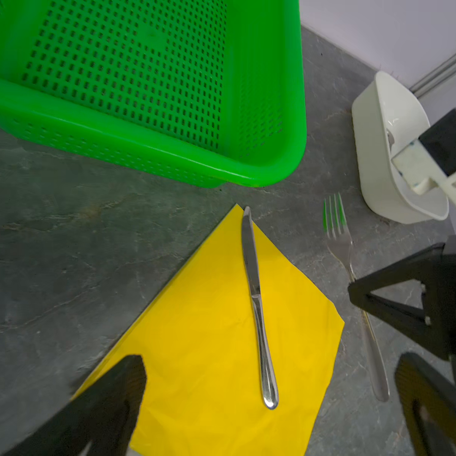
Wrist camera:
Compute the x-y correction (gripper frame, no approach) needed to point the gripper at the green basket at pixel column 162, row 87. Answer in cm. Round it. To line the gripper up with the green basket at pixel column 162, row 87 in its own frame, it should move 10 cm left and 9 cm up.
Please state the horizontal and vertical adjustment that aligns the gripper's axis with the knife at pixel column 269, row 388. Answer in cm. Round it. Aligning the claw with the knife at pixel column 269, row 388 in the end effector's frame takes 1 cm right and 15 cm down.
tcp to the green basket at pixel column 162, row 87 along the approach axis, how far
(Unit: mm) Something like 242 mm.
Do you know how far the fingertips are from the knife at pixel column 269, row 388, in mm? Around 178 mm, I'd say.
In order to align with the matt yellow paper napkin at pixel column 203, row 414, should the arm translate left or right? Left, judging by the image.
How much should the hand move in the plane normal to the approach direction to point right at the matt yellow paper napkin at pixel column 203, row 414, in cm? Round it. It's 5 cm left and 14 cm down in the gripper's frame.
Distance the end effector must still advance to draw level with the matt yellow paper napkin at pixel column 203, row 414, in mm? About 62 mm, forward only.
